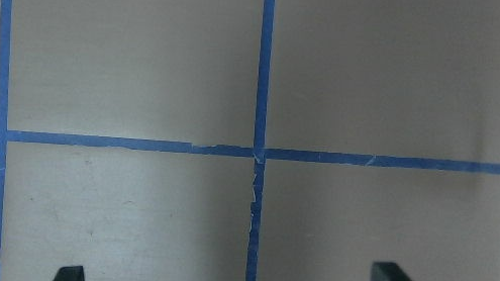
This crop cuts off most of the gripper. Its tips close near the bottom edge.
### Give the horizontal offset in the image from the fingertips to the blue tape at <2, 150>.
1: 0.188m left
2: 0.188m right
1: 0.188m left

### Approach-axis distance from fingertips to the blue tape at <2, 150>, please.
1: 0.151m
2: 0.275m
3: 0.083m
2: 0.275m

